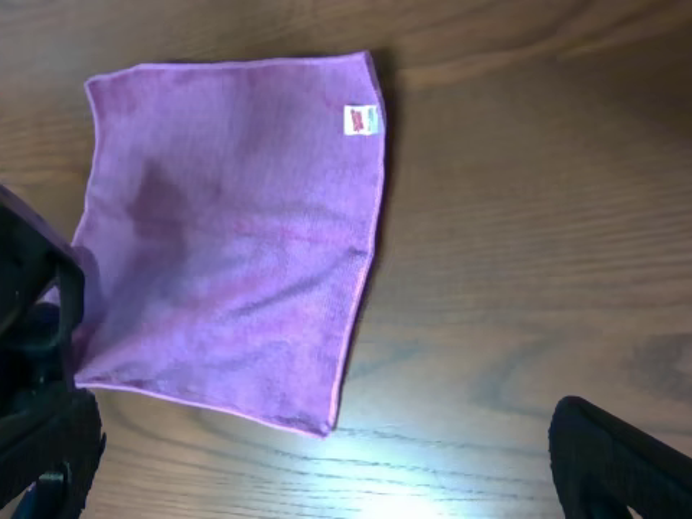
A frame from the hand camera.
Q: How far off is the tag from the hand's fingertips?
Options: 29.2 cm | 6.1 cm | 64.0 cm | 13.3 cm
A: 29.2 cm
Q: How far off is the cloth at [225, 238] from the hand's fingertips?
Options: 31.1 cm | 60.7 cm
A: 31.1 cm
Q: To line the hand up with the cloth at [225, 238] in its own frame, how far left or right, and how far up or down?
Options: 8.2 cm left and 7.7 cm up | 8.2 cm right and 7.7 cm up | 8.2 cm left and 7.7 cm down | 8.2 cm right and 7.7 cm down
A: 8.2 cm left and 7.7 cm down
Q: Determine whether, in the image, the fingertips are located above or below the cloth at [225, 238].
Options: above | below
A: below
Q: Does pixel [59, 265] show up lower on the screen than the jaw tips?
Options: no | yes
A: no
